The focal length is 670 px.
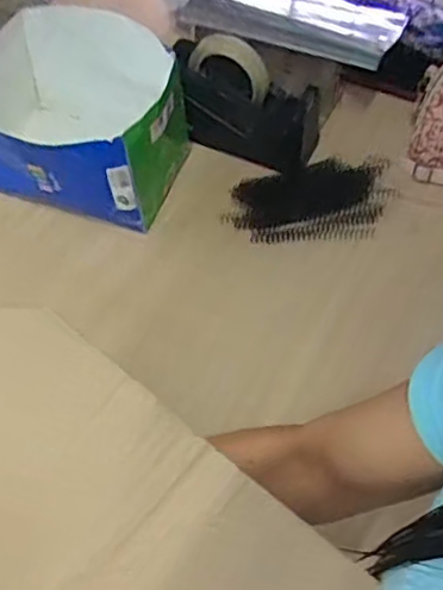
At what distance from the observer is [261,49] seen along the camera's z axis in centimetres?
93.3

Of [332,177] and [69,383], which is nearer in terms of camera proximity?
[69,383]

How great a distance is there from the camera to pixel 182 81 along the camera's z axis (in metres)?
0.884

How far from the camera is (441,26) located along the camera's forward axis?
108.6 cm

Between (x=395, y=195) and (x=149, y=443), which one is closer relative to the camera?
(x=149, y=443)

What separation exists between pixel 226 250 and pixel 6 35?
37.9 cm

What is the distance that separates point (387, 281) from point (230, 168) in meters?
0.272

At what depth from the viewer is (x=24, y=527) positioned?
0.333 meters

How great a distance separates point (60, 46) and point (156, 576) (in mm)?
759

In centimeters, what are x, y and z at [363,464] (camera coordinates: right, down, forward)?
(8.1, 9.7, 37.0)

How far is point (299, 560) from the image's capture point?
1.030ft

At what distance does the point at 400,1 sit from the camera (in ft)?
3.915

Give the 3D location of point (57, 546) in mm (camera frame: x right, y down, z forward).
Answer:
(-83, 128, 327)

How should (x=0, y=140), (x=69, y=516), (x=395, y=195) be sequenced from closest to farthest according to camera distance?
(x=69, y=516), (x=0, y=140), (x=395, y=195)

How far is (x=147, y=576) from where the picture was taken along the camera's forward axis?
1.045 feet

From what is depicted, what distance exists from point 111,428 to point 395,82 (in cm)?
82.8

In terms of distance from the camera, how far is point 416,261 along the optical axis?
0.908 metres

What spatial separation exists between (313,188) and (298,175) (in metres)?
0.028

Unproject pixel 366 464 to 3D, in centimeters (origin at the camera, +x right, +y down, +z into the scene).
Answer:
(8.2, 9.6, 36.9)

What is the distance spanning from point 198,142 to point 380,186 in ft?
0.853

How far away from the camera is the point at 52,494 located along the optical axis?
13.36 inches

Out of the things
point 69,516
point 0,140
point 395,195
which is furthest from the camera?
point 395,195

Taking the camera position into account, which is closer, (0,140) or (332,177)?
(0,140)
